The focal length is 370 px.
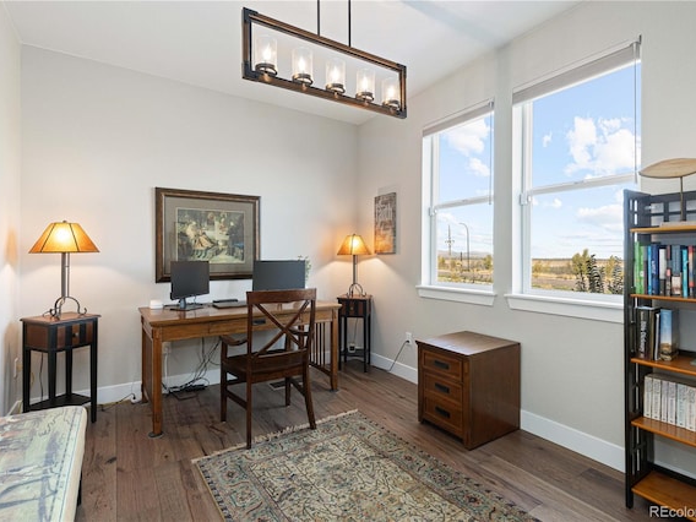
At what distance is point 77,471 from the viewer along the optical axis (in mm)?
1475

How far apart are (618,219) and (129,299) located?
12.4ft

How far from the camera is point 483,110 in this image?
10.1 feet

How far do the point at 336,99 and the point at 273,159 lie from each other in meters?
2.28

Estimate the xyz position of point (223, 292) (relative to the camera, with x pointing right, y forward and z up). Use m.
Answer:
(-1.26, 3.69, -0.31)

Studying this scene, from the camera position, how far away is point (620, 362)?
7.34ft

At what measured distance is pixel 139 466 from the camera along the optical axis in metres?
2.19

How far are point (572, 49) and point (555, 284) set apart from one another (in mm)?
1574

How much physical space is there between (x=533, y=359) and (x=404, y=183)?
6.82 feet

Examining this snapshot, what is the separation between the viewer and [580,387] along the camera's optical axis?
244 centimetres

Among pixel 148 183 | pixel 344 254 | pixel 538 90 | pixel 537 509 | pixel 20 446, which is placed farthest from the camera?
pixel 344 254

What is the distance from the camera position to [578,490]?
203cm

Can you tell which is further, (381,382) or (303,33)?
(381,382)

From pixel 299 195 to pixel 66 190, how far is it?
214cm

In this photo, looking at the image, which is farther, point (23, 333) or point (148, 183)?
point (148, 183)

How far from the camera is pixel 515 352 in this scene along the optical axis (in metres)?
2.73

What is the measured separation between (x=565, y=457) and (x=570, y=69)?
251 centimetres

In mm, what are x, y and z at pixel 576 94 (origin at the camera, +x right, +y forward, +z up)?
(1549, 2556, 1128)

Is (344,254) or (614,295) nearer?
(614,295)

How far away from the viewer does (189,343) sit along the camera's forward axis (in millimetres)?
3471

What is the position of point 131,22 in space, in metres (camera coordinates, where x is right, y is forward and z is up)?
(-1.54, 2.57, 1.69)

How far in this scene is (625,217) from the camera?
1943 millimetres

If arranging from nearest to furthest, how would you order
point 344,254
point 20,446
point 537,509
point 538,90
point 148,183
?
point 20,446 → point 537,509 → point 538,90 → point 148,183 → point 344,254
